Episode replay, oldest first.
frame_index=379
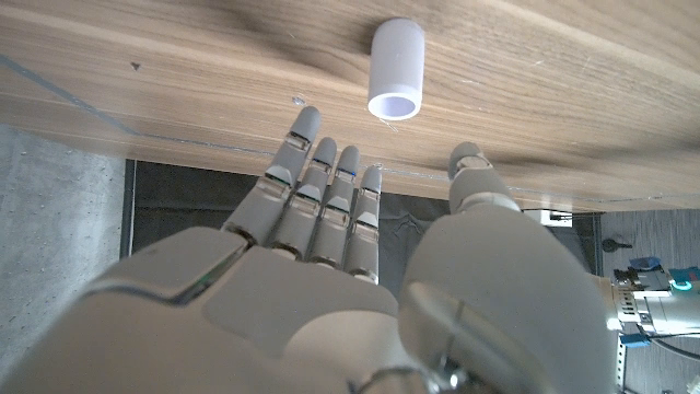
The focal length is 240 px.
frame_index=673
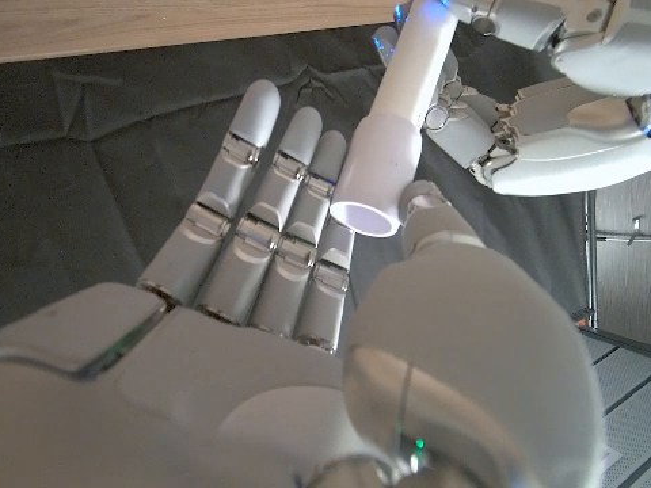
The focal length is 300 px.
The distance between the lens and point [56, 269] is 45.0 cm.
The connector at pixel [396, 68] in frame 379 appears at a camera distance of 13.6 cm.
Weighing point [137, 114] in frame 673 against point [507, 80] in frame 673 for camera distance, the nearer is point [137, 114] in frame 673.
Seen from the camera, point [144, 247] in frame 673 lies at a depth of 49.9 cm.
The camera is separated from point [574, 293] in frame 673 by 100.5 cm.
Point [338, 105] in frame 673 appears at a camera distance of 61.9 cm.
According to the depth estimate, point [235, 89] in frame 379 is 23.3 cm from the camera.
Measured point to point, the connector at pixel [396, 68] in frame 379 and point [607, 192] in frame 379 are 63.6 cm apart.
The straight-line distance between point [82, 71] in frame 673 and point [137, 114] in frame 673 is 8.7 cm.
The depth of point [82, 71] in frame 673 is 43.6 cm.
